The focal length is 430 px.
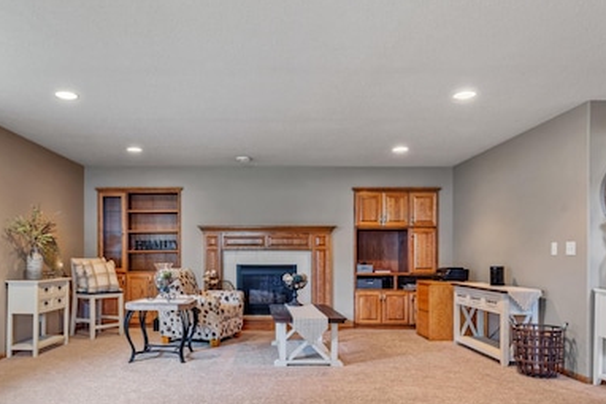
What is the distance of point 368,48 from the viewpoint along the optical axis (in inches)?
116

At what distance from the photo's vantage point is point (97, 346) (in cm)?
496

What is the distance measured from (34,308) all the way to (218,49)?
138 inches

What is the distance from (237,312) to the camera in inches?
219

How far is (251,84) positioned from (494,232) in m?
3.79

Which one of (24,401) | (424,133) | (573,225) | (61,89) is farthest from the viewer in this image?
(424,133)

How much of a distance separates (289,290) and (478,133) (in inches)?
129

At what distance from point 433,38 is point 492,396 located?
2.68 meters

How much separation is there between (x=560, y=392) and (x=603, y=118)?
7.83 feet

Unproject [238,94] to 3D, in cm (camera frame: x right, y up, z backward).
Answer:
(-56, 89, -372)

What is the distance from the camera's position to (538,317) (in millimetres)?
4595

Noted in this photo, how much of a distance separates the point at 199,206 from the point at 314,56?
166 inches

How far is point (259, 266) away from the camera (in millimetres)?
6728

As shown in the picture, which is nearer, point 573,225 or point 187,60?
point 187,60

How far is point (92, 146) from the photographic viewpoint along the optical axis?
17.7 feet

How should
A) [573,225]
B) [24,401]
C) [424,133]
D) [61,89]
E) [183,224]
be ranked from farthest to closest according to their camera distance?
[183,224] > [424,133] > [573,225] > [61,89] > [24,401]

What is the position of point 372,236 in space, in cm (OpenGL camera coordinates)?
(110, -61, -724)

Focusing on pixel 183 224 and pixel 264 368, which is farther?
pixel 183 224

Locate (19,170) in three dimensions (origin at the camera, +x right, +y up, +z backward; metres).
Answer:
(-3.31, 0.36, -4.88)

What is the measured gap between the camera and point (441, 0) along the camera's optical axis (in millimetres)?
2442

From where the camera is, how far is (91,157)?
19.8 ft

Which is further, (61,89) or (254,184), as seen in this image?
(254,184)

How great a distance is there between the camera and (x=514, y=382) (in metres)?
3.83
